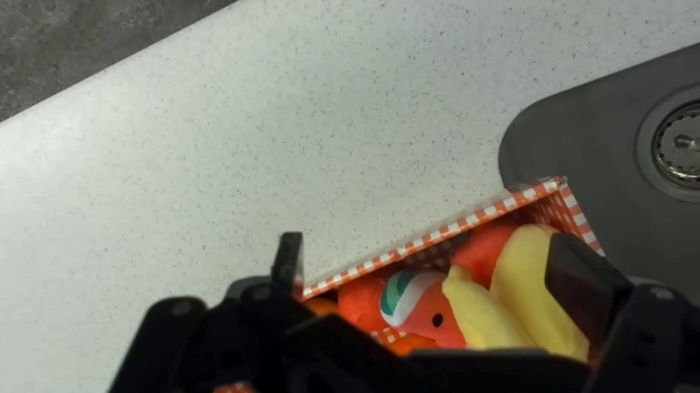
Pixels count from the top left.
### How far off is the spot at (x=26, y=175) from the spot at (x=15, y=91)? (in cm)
106.5

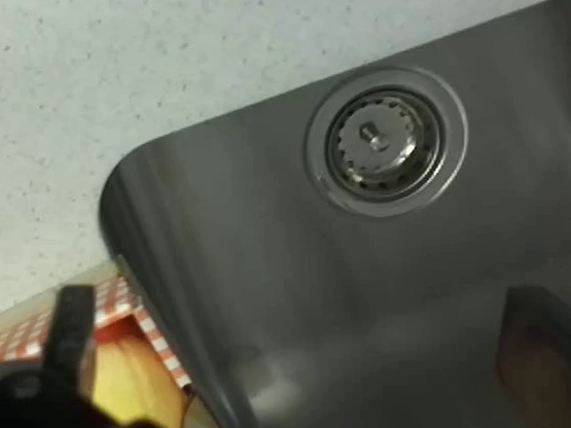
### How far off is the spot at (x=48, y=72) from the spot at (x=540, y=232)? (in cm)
39.4

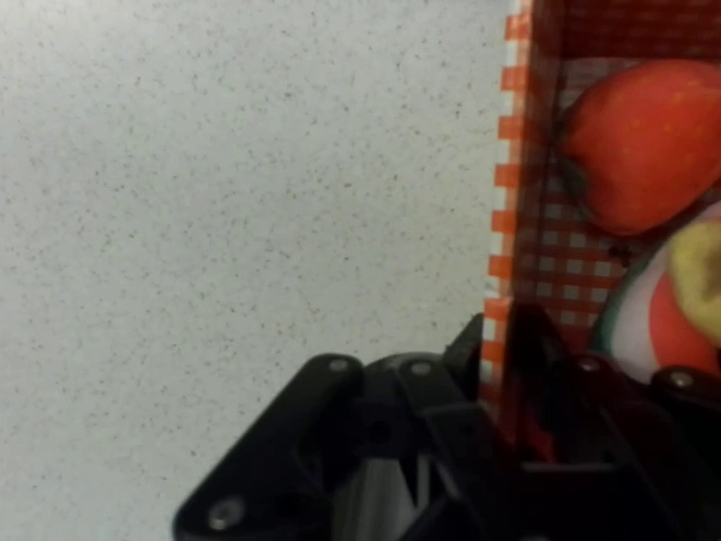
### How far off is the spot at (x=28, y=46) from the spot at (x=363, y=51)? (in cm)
15.6

